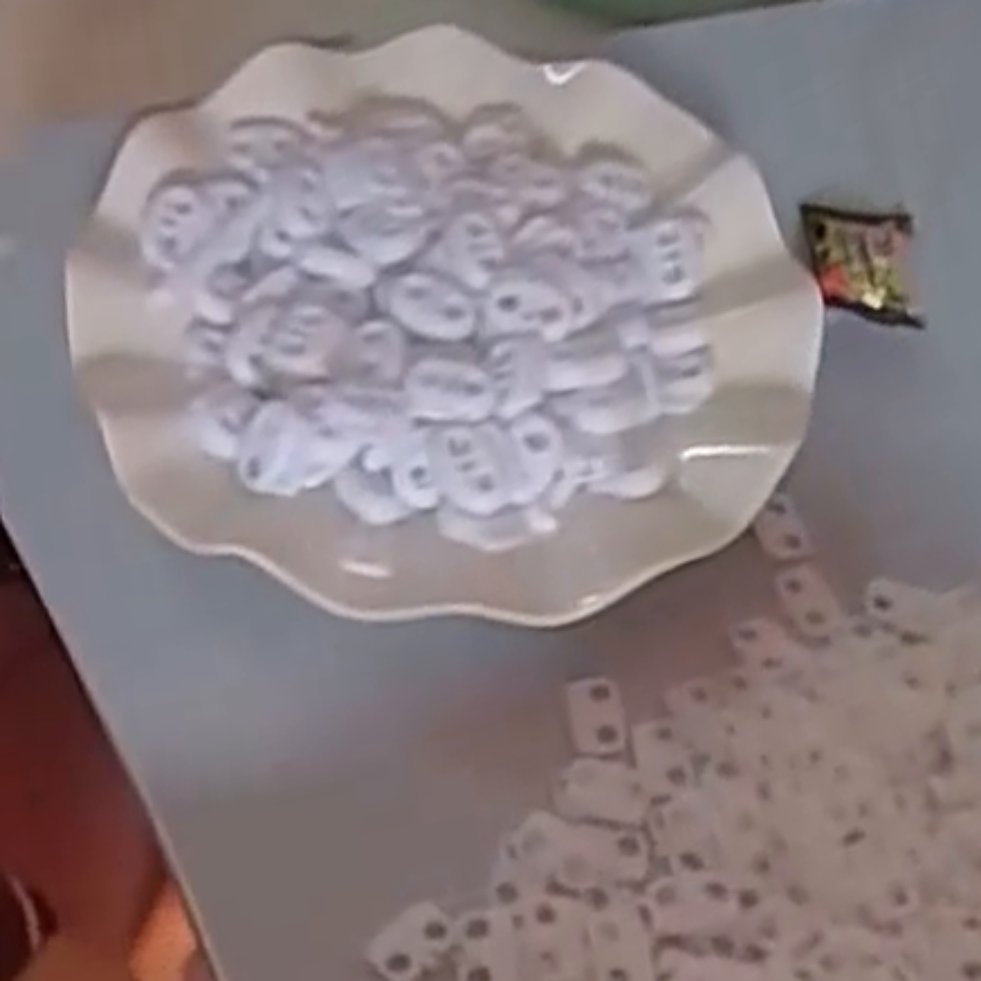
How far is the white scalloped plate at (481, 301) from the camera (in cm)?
39.7
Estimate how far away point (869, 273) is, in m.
0.430
